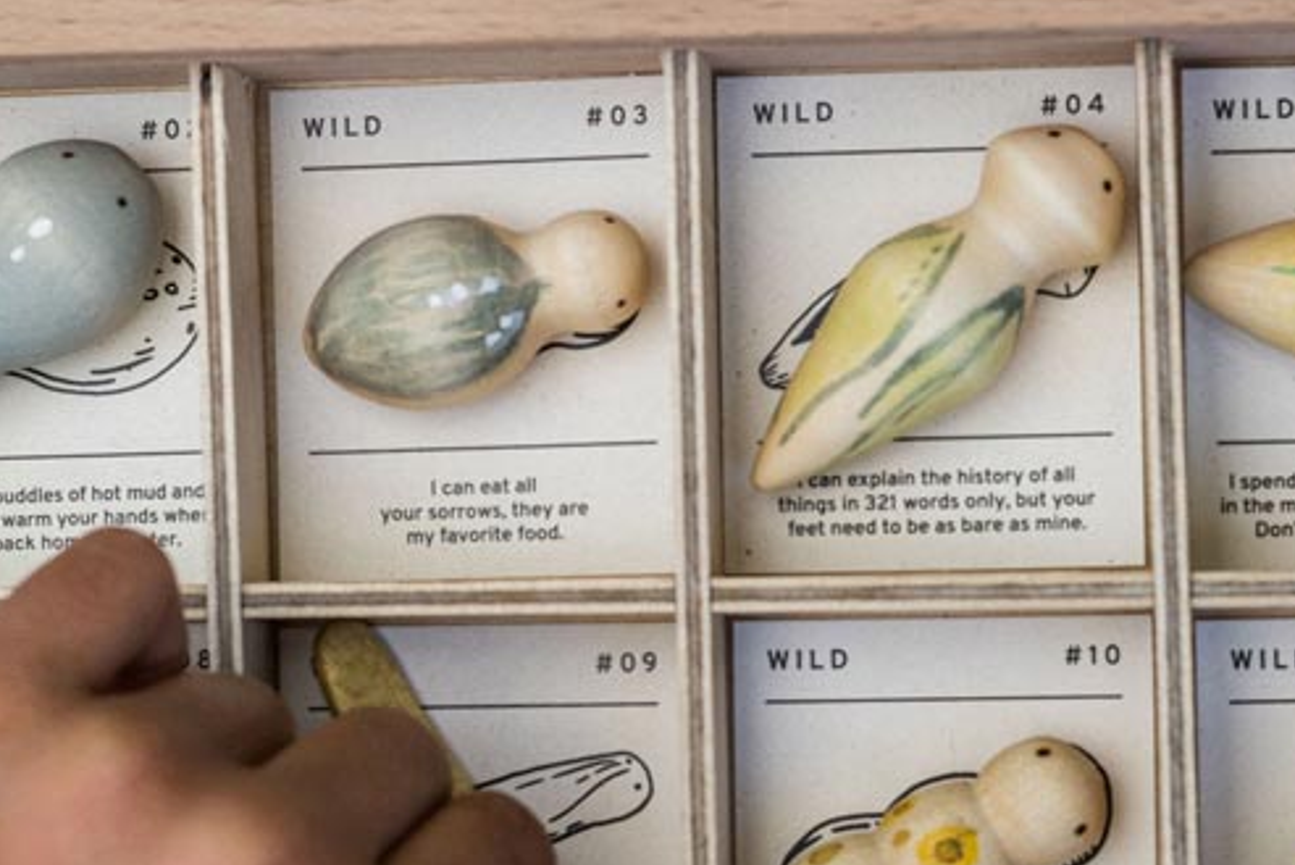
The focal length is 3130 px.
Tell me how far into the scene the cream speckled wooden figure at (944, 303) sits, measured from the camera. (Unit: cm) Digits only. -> 42.4
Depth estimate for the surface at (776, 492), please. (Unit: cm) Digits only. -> 43.9
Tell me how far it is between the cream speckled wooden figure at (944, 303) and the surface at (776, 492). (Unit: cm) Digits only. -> 3.6
